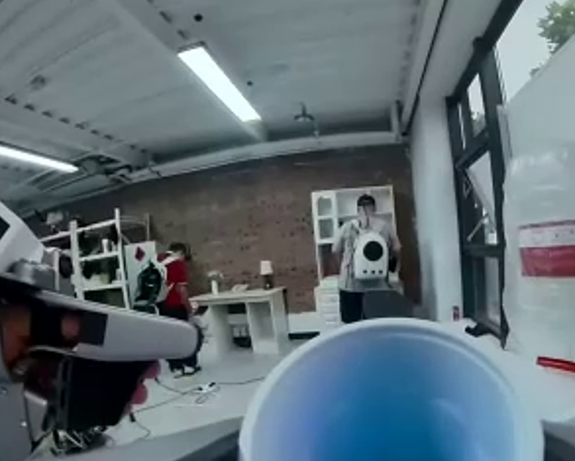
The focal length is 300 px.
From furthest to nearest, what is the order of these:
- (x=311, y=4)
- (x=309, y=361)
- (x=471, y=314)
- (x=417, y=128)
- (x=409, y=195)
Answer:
(x=409, y=195) > (x=417, y=128) > (x=471, y=314) > (x=311, y=4) > (x=309, y=361)

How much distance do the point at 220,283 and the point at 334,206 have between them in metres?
1.891

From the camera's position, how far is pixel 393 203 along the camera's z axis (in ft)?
11.547

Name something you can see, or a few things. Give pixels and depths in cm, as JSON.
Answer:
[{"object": "cup", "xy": [391, 458], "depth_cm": 9.0}]

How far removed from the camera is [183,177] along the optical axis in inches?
175.56

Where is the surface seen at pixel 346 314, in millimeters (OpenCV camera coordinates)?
(512, 768, 2598)

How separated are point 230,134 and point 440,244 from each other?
306.7 centimetres

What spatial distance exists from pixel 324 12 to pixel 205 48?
886 mm

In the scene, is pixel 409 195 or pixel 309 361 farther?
pixel 409 195

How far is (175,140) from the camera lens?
4.166 metres

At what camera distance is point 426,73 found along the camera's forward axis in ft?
7.363

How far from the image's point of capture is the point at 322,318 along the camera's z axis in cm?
321.6

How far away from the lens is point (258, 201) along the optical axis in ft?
13.543

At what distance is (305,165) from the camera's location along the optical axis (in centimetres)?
397.3

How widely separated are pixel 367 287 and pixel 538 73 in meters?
1.992

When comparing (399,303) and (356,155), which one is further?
(356,155)

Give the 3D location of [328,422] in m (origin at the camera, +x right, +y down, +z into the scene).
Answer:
(0.011, 0.068, 0.092)

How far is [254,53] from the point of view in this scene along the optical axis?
2518mm
